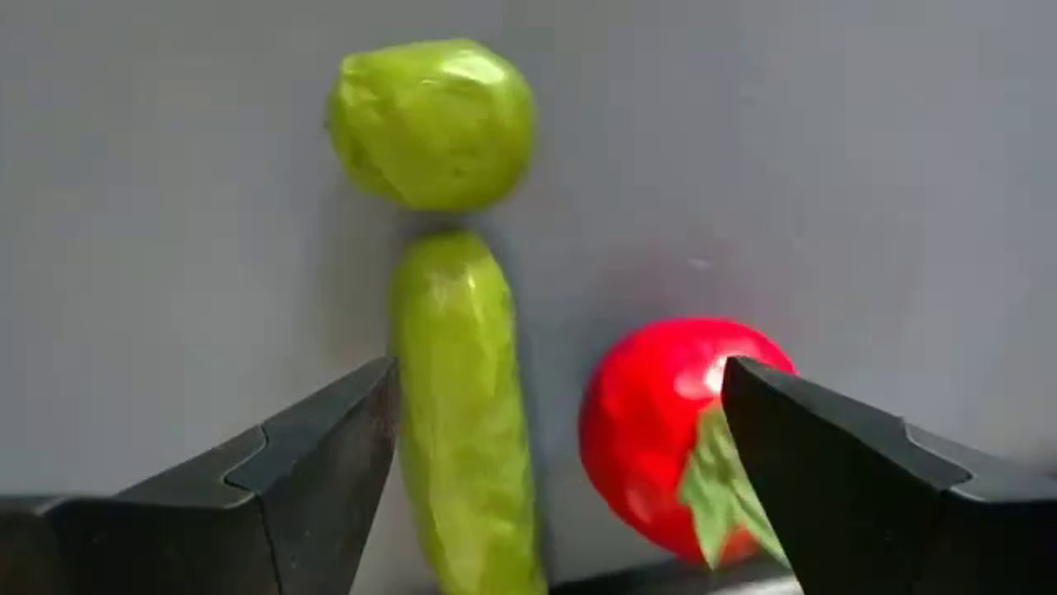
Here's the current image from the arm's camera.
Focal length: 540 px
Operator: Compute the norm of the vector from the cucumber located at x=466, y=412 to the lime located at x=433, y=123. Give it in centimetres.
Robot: Around 7.7 centimetres.
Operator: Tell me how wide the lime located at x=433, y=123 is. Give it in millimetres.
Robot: Around 49 millimetres.
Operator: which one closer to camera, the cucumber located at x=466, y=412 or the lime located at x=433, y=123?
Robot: The lime.
